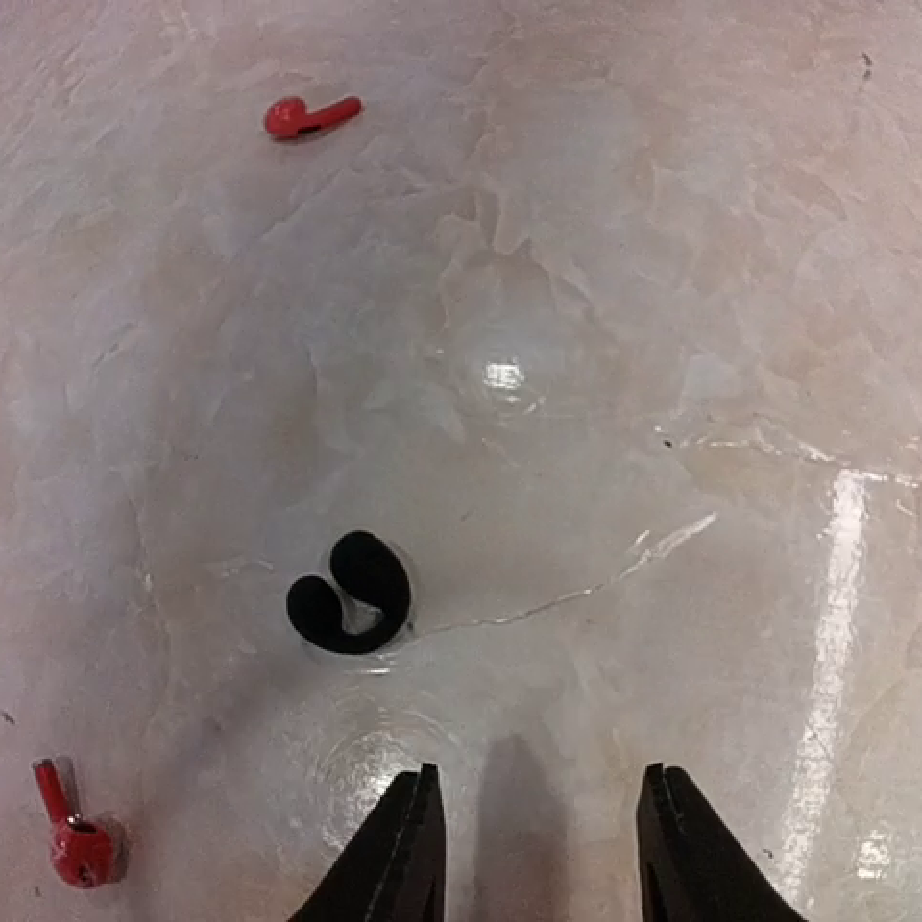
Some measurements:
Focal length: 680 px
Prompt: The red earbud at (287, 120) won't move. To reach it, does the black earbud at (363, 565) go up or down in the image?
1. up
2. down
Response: 1.

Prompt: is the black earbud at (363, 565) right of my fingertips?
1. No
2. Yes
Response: 1.

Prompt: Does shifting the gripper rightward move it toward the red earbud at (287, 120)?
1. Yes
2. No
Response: 2.

